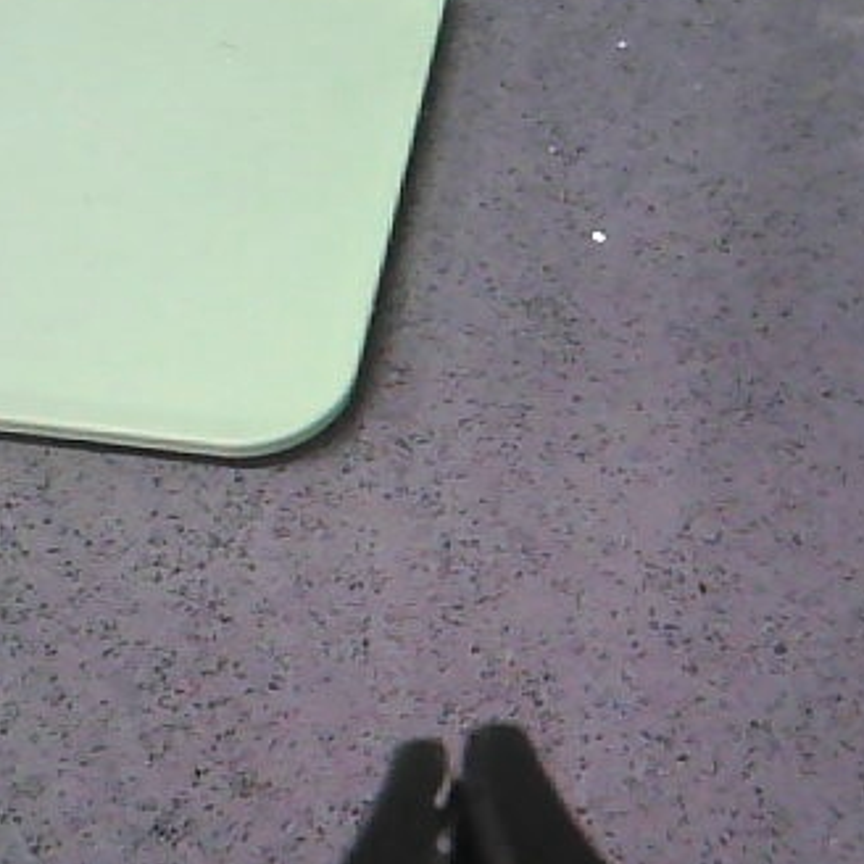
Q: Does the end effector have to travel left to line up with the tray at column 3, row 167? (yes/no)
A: Yes.
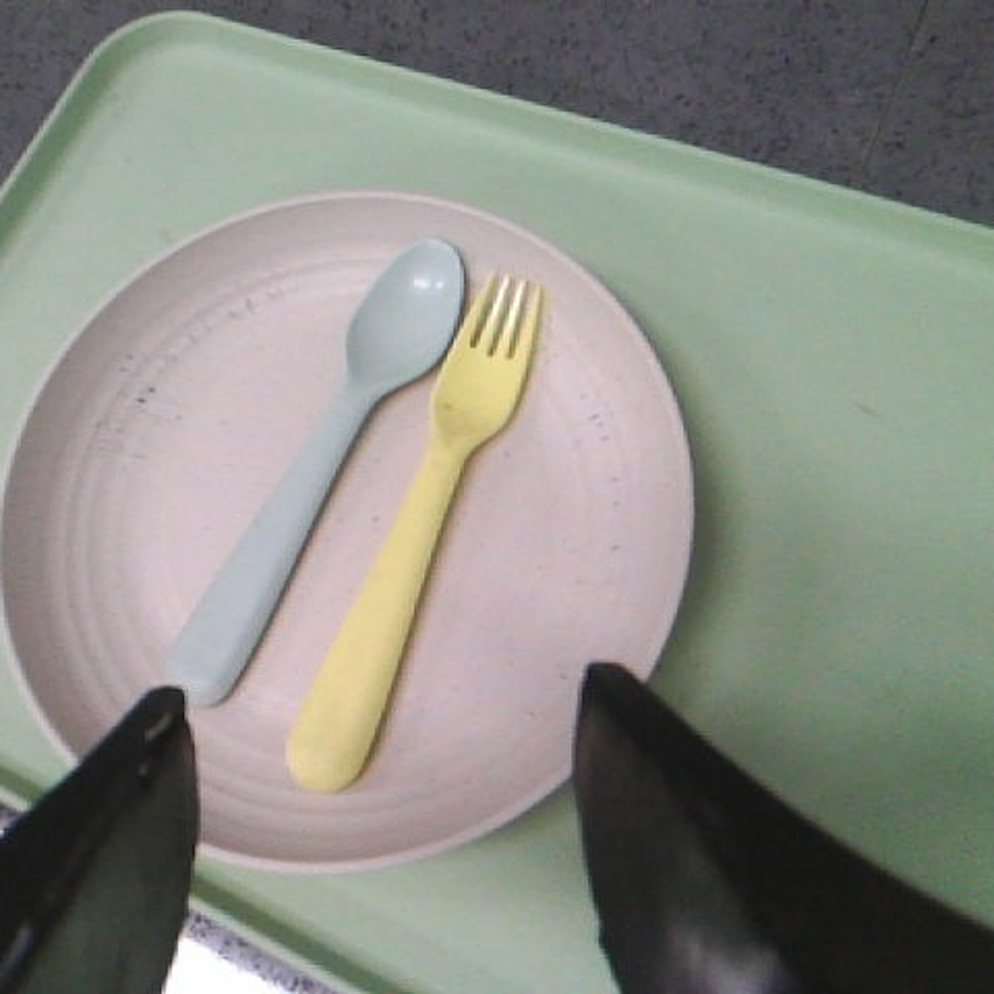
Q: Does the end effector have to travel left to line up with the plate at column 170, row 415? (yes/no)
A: Yes.
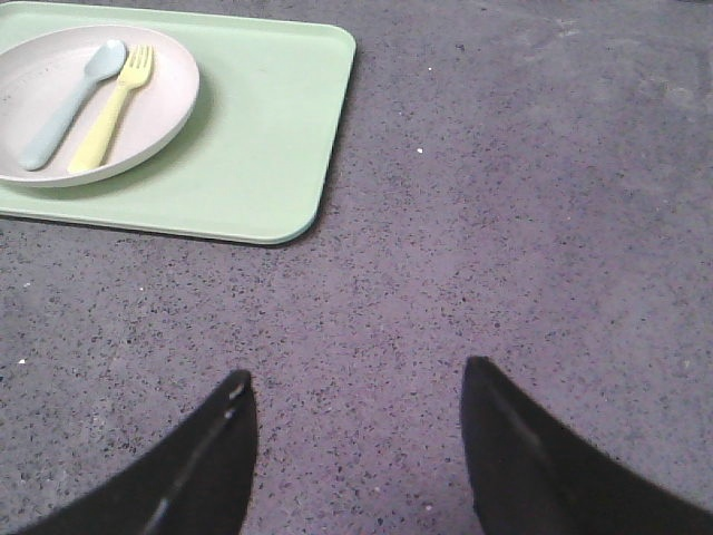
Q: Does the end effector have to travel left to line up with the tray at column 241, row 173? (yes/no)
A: Yes.
